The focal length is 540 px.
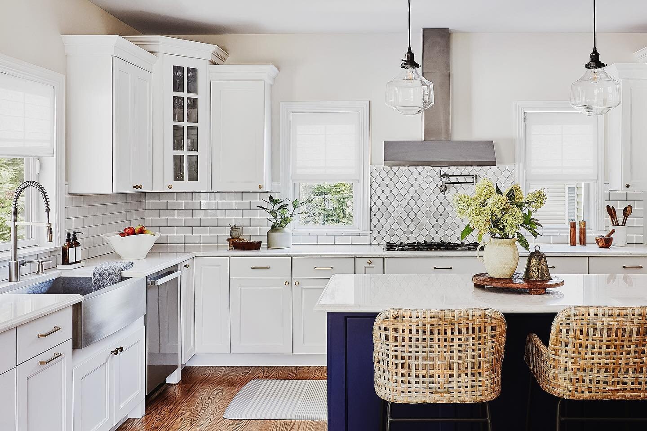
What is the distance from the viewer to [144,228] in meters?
3.81

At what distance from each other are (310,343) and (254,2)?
2619 mm

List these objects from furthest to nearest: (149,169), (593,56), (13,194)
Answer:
1. (149,169)
2. (13,194)
3. (593,56)

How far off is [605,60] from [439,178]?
1.78 metres

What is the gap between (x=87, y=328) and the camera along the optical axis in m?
2.58

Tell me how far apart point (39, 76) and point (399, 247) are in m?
2.82

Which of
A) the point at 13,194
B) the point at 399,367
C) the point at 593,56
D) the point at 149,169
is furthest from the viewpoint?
the point at 149,169

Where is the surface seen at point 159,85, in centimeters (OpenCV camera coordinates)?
(-128, -102, 420)

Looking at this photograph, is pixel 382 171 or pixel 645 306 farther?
pixel 382 171

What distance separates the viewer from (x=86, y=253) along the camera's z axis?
3859 mm

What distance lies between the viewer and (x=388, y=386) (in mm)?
2049

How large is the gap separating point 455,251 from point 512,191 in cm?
171

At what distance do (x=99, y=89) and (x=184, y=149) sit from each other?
88cm

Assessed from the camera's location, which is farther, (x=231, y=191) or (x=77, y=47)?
(x=231, y=191)

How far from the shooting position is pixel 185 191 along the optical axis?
4.34m

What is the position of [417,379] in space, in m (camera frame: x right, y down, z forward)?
(0.35, 0.62, 2.02)

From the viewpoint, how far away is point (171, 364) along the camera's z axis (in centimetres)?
375

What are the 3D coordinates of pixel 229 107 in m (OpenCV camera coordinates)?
(-0.78, -0.89, 4.42)

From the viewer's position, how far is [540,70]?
4711mm

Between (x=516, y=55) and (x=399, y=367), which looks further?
(x=516, y=55)

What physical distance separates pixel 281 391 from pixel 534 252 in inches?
80.3

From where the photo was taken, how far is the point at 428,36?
15.1ft

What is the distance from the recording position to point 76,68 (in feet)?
11.8
